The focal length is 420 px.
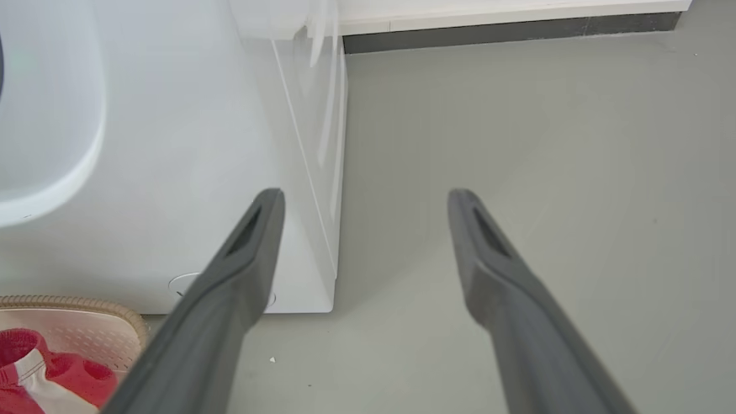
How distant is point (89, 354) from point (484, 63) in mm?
797

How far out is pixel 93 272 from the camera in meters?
0.414

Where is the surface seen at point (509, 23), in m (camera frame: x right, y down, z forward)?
(0.285, -0.372, 0.815)

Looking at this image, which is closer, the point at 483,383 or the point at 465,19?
the point at 483,383

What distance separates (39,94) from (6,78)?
20 mm

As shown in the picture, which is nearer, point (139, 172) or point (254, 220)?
point (254, 220)

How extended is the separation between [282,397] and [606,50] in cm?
84.8

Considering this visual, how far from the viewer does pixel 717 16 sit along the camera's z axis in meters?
0.852

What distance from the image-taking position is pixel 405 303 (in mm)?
535

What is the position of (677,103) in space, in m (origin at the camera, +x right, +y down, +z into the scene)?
(0.539, -0.180, 0.709)

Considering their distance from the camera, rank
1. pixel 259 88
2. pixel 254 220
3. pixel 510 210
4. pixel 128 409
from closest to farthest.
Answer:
1. pixel 128 409
2. pixel 254 220
3. pixel 259 88
4. pixel 510 210

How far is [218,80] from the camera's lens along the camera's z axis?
0.230 metres

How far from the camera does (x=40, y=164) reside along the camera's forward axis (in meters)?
0.313

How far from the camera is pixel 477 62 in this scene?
82.5 cm

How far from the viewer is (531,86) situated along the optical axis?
0.765 m

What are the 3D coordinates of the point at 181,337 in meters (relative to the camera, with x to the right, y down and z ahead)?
(-0.032, 0.022, 0.071)

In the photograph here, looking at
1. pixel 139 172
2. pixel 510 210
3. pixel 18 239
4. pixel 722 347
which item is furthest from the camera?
pixel 510 210

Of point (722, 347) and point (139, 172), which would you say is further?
point (722, 347)

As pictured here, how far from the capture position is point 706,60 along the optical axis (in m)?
0.771

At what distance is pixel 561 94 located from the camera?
2.451 ft

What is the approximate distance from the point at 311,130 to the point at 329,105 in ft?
0.498

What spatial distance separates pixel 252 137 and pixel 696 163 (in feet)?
2.241

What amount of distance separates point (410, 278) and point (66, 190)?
39.3 centimetres
